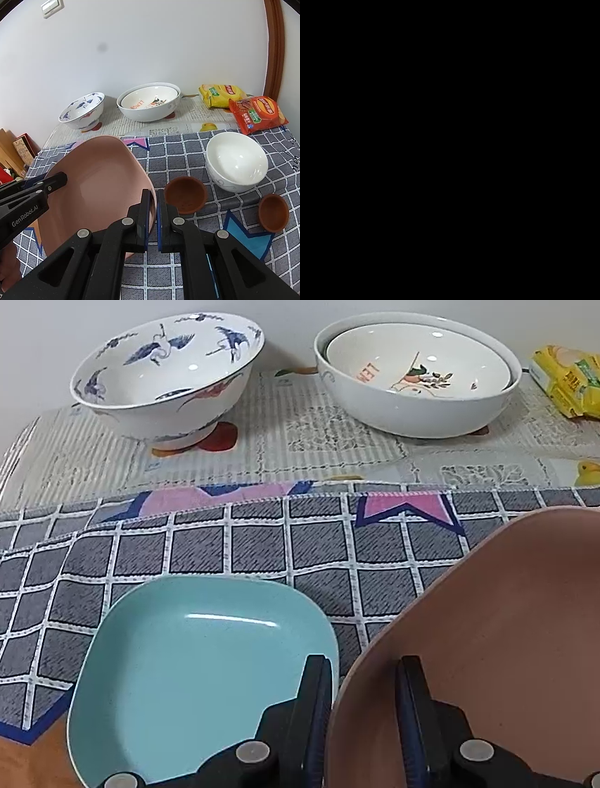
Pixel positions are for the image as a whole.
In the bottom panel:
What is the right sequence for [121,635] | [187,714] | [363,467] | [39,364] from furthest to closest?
[39,364] → [363,467] → [121,635] → [187,714]

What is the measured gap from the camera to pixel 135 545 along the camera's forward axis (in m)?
0.30

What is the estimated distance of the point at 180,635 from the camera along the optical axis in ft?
0.82

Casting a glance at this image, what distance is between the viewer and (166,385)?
42.1 cm

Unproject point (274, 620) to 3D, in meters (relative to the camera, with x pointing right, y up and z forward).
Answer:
(-0.015, -0.044, 0.247)

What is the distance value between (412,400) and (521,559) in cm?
21.0

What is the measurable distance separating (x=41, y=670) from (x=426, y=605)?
0.23 m

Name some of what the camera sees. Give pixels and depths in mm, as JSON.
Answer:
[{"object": "light blue square plate", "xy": [200, 676], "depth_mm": 235}, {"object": "pink square plate", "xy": [566, 683], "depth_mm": 123}, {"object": "blue-patterned bowl", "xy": [168, 372], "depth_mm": 422}]

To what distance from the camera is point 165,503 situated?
12.61 inches

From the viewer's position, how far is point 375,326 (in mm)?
420

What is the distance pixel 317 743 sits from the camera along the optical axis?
84 mm

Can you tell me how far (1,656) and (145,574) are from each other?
12.4 cm

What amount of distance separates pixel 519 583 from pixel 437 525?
177mm

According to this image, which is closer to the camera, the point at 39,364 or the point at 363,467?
the point at 363,467

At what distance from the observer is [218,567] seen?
0.943 feet

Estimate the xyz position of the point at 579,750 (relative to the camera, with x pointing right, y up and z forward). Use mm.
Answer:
(92, -70, 112)

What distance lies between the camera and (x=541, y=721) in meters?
0.12

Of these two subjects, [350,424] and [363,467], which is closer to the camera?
[363,467]
